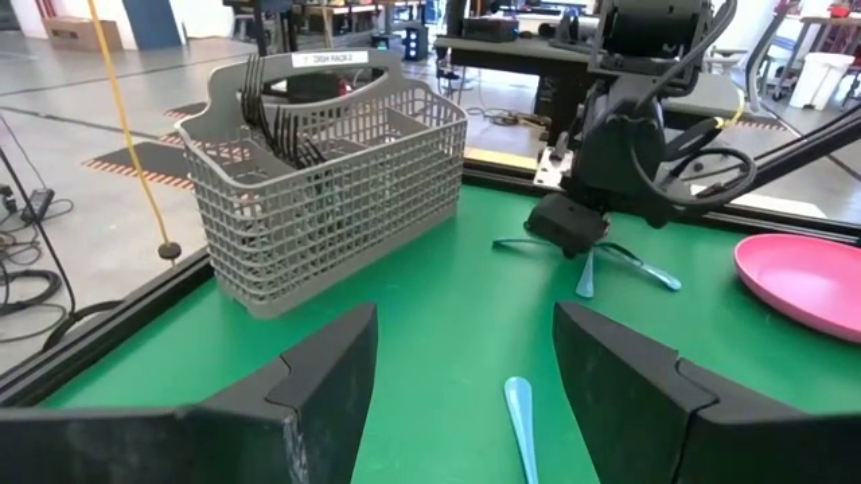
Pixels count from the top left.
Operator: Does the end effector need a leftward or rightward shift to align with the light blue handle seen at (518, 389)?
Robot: Right, I think.
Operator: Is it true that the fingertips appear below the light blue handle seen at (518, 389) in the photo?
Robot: No.
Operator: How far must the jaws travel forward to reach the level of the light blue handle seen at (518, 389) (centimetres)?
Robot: 18.4 cm.
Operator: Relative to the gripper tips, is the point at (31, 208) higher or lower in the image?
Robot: In the image, the point at (31, 208) appears higher than the gripper tips.
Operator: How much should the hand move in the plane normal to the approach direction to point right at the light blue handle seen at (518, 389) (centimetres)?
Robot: Shift 5.5 cm to the right and 16.5 cm down.
